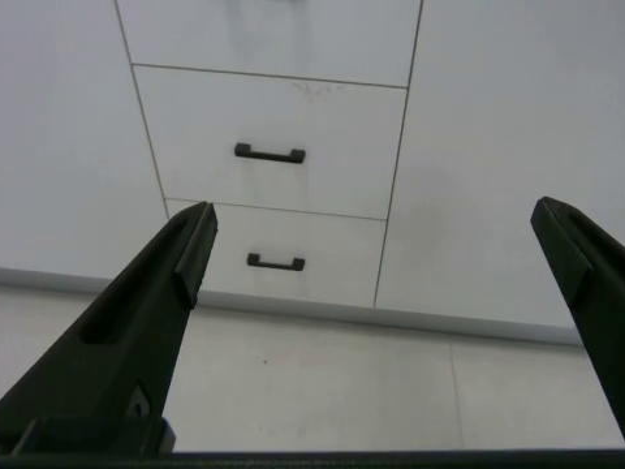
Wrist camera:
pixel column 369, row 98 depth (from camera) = 0.583 metres.
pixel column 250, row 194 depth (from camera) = 0.714 metres.
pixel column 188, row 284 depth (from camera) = 0.112 metres.
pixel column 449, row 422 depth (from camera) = 0.763 metres.
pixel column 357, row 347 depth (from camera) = 0.872 metres.
